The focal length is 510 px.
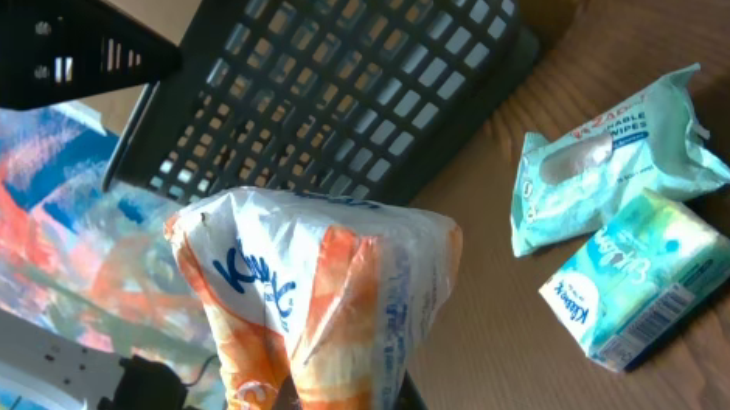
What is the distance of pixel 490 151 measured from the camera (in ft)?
1.51

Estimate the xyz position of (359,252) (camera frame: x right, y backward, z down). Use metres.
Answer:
(-0.001, -0.069, 0.007)

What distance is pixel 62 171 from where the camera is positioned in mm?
955

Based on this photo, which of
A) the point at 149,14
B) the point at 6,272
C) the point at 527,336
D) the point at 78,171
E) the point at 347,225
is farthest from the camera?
the point at 6,272

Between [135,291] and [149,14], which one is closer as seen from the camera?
[149,14]

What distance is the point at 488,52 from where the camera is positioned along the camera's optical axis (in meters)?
0.46

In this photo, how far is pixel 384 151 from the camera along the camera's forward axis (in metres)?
0.50

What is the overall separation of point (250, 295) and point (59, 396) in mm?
455

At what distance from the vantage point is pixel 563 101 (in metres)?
0.41

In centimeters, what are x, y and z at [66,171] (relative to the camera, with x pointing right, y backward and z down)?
(-59.2, -95.6, -6.6)

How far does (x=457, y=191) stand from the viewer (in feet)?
1.55

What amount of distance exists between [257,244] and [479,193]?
371 mm

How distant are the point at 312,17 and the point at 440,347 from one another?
0.28m

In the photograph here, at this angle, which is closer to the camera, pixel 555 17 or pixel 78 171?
pixel 555 17

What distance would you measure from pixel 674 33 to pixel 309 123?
11.32 inches

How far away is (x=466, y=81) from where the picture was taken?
0.47 m

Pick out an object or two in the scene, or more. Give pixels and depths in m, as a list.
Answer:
- orange pack [320,308]: 0.072 m

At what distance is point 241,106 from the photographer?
0.46m
